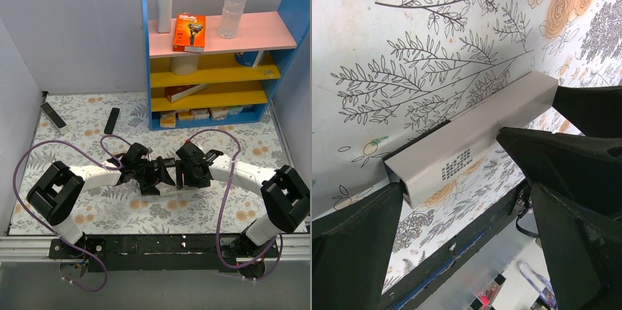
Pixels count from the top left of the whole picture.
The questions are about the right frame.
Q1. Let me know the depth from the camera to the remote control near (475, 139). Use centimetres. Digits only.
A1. 16.2

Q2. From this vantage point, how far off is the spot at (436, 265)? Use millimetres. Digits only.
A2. 320

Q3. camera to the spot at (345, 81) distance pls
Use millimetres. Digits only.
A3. 106

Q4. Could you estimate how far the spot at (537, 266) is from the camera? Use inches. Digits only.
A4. 89.2

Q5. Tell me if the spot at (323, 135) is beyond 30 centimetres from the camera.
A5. nope

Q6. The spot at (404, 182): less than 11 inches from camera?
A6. yep

